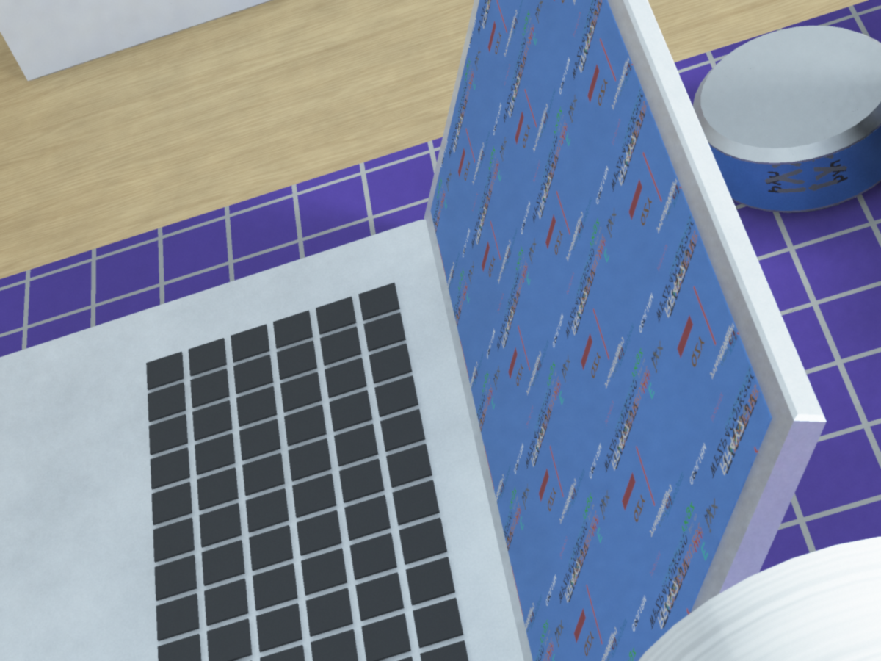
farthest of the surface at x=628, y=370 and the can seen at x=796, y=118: The can seen at x=796, y=118
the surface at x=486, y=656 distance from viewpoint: 62.7 cm
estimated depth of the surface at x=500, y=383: 66.5 cm
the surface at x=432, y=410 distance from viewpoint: 71.6 cm
